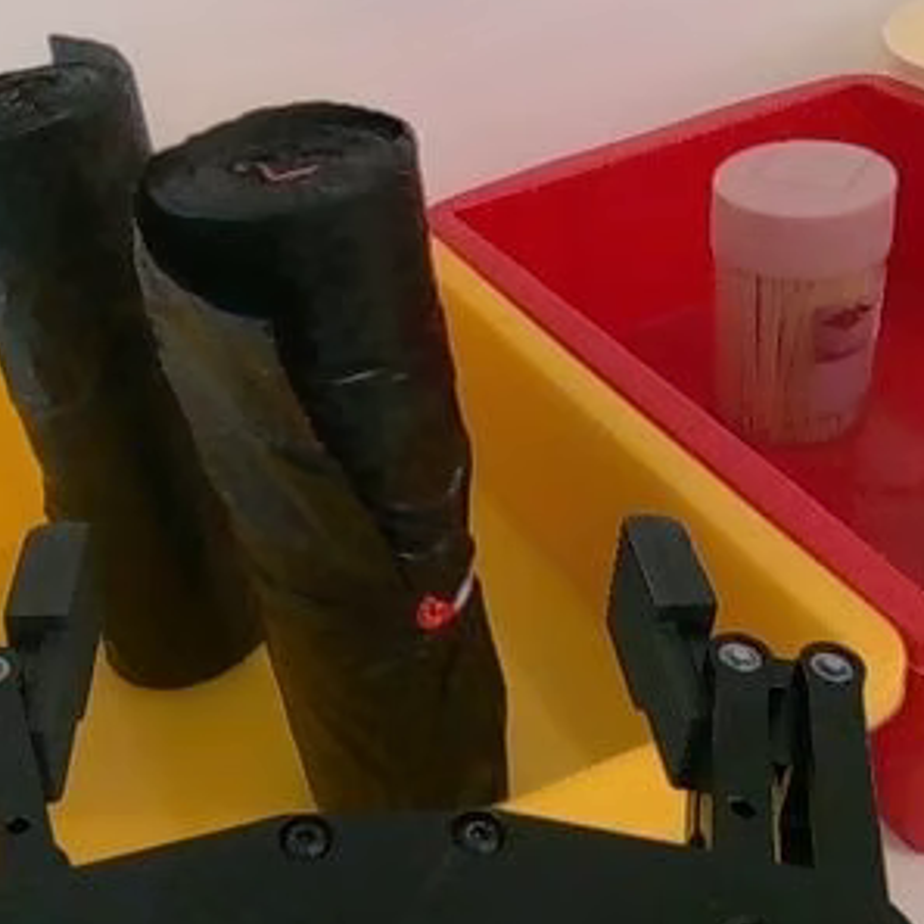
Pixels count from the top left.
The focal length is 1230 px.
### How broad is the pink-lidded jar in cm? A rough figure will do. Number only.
5

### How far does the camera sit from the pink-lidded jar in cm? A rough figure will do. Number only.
37

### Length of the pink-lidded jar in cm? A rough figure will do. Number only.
10

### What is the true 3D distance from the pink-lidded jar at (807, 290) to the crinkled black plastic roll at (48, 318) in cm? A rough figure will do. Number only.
23

